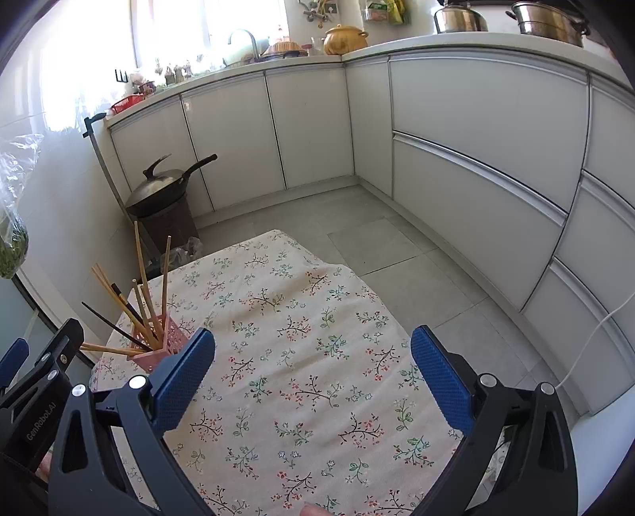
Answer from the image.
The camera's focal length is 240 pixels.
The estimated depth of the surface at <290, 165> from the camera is 1.215 metres.
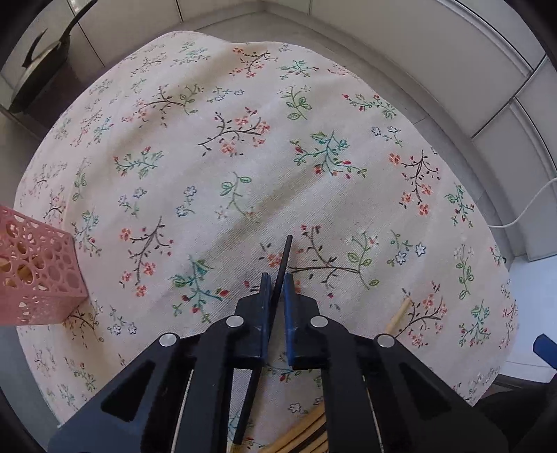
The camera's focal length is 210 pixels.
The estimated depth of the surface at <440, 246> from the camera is 0.130 metres.
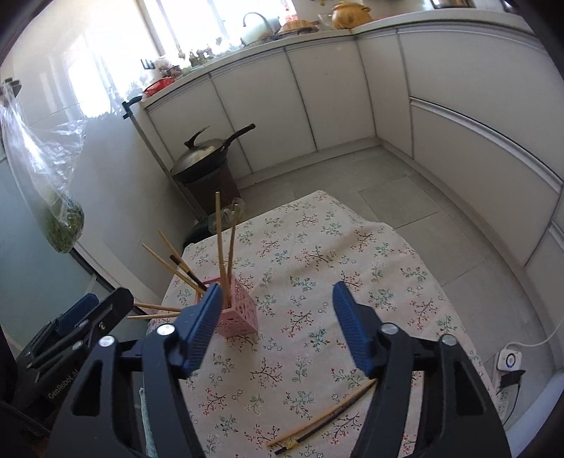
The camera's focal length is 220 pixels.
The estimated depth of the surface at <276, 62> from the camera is 0.860 metres.
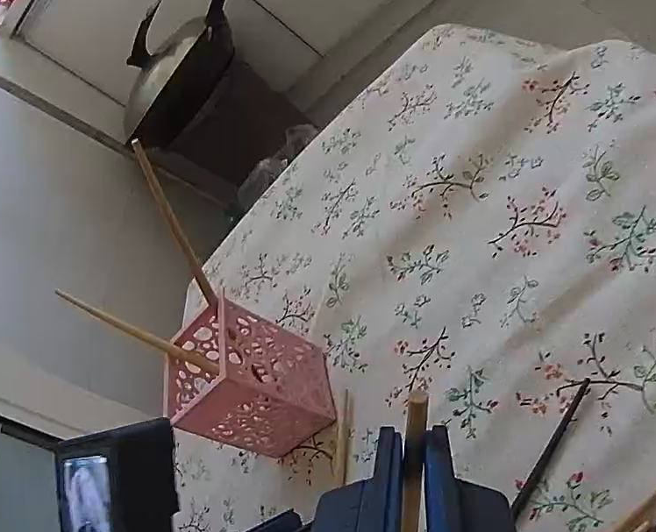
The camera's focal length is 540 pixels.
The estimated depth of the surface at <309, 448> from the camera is 0.387 metres.
